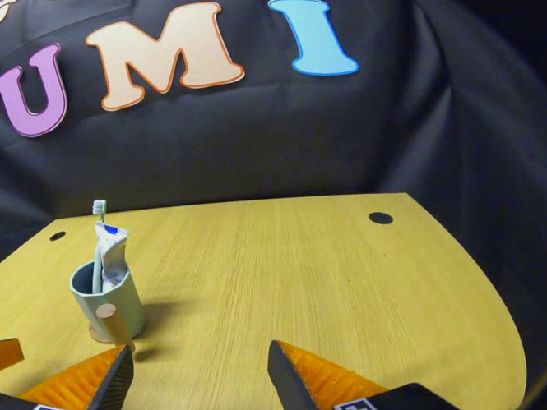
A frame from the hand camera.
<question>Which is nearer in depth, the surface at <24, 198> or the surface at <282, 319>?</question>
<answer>the surface at <282, 319></answer>
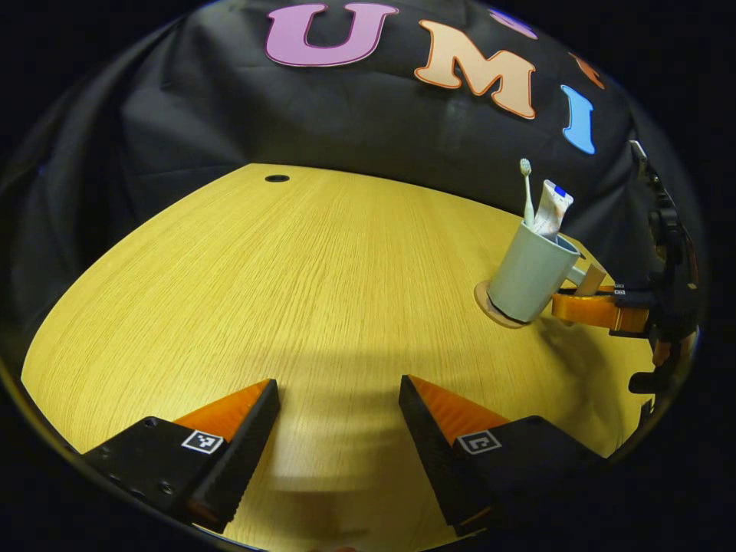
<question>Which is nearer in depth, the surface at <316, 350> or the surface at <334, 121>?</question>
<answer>the surface at <316, 350></answer>
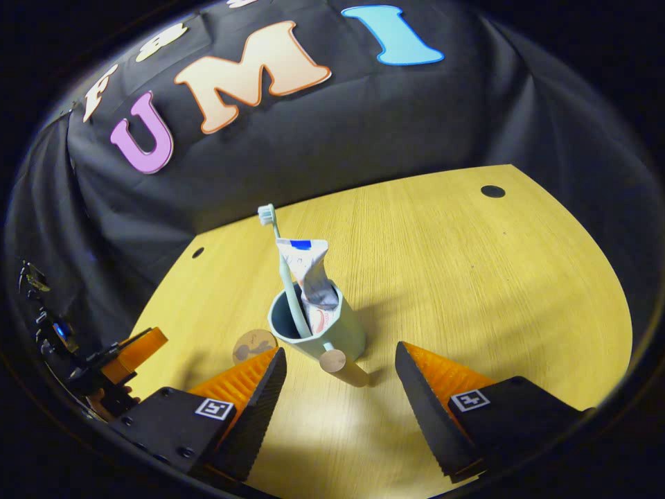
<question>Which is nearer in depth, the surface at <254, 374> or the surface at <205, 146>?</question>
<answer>the surface at <254, 374></answer>
